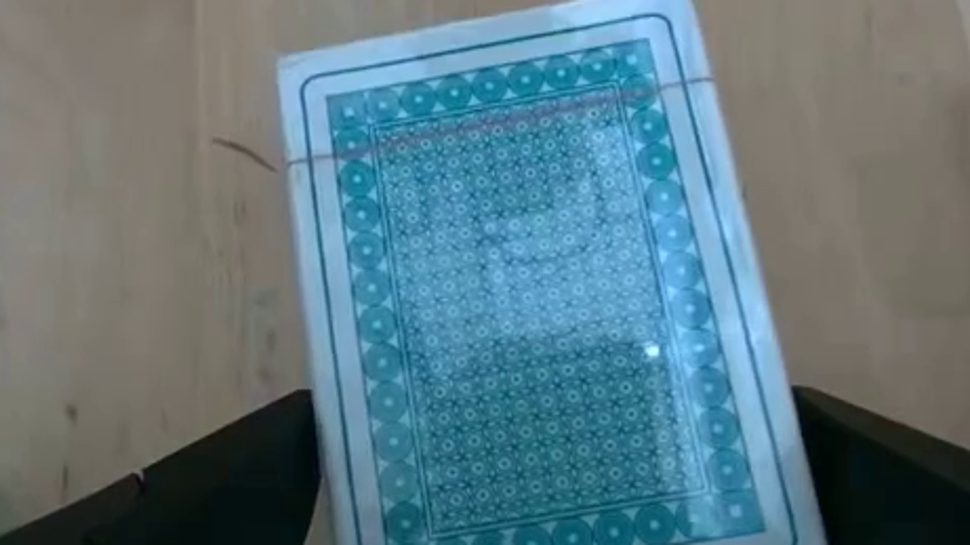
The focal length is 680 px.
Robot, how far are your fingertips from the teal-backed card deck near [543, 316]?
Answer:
0.8 inches.
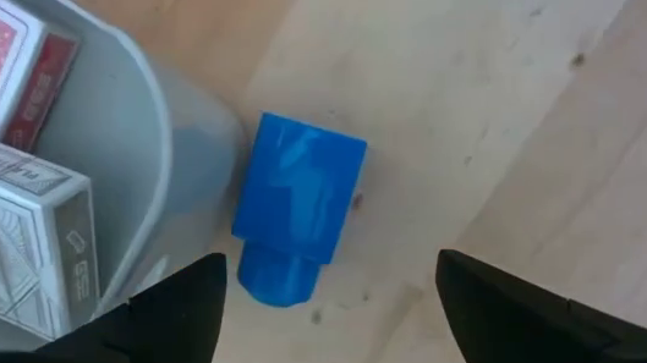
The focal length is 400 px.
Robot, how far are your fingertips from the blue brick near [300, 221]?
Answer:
0.6 inches.
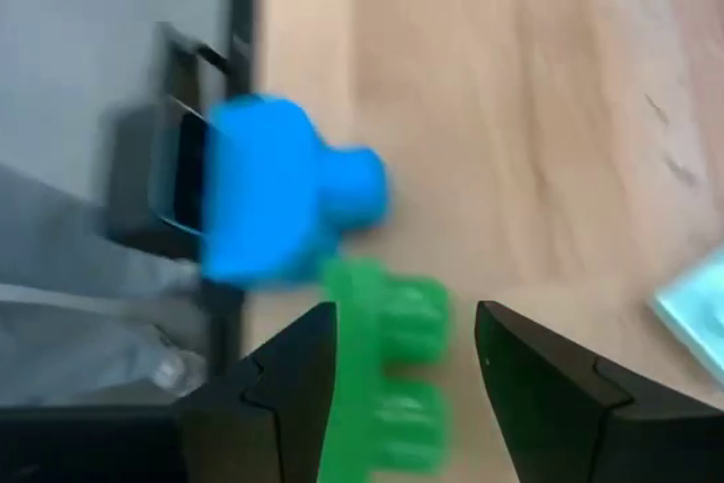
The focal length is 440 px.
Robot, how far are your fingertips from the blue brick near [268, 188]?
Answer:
2.5 inches.
